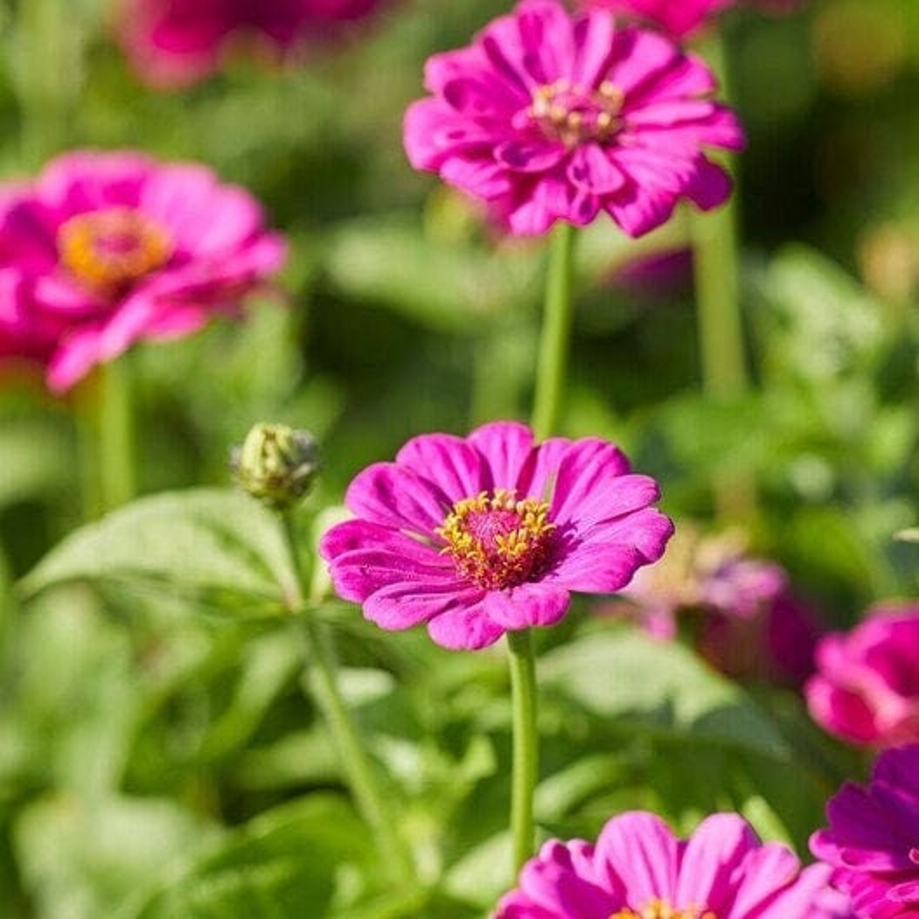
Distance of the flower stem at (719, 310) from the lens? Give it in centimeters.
83.2 cm.
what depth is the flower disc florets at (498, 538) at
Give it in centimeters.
51.3 cm.
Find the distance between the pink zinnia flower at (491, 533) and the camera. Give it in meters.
0.514 m.
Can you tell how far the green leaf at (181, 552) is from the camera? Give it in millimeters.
584 mm.
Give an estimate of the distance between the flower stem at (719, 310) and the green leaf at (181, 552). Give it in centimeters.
28.7 cm.
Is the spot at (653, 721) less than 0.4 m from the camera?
No.
